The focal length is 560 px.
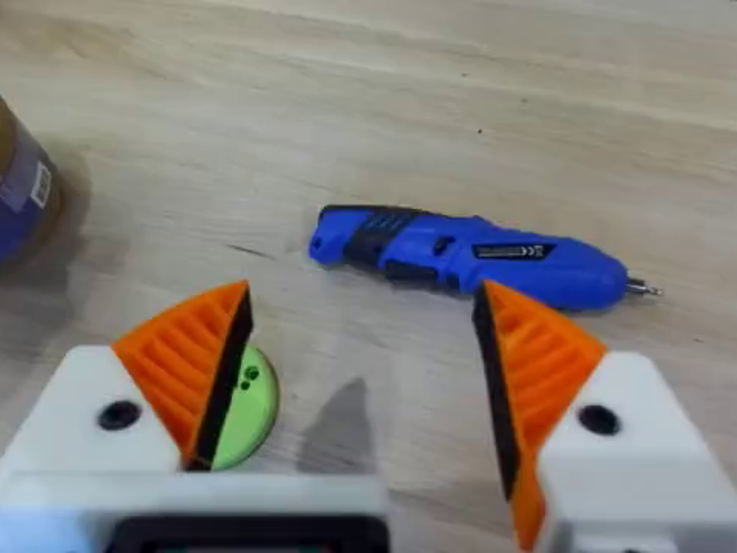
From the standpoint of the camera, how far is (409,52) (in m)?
0.48

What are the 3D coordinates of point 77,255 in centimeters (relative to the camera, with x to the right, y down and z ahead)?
(-22.4, -1.6, 42.3)

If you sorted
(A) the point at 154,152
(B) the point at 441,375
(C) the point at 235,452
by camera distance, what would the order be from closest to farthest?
1. (C) the point at 235,452
2. (B) the point at 441,375
3. (A) the point at 154,152

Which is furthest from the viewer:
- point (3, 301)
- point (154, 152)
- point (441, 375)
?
point (154, 152)

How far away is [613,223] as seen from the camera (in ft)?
1.35

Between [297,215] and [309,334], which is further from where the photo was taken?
[297,215]

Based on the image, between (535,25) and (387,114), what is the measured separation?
0.15 m

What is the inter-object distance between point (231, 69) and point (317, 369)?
0.913 ft

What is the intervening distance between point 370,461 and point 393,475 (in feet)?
0.05

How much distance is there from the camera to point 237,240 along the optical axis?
421mm

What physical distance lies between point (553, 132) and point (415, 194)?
0.12m

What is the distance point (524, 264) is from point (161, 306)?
254 millimetres

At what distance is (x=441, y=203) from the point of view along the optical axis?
1.396 ft

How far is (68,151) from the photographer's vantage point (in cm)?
46.1

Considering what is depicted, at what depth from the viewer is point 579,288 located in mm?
358

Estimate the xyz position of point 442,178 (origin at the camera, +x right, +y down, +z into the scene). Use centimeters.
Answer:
(5.7, -7.5, 43.3)

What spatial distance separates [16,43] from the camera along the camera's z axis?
1.680ft

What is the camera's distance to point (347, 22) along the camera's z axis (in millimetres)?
499

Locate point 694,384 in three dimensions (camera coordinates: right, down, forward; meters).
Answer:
(0.207, 0.069, 0.368)

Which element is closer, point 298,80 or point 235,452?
point 235,452

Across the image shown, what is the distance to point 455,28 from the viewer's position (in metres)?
0.49

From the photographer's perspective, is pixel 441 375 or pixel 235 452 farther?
pixel 441 375

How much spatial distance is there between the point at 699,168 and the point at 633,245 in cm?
8.5
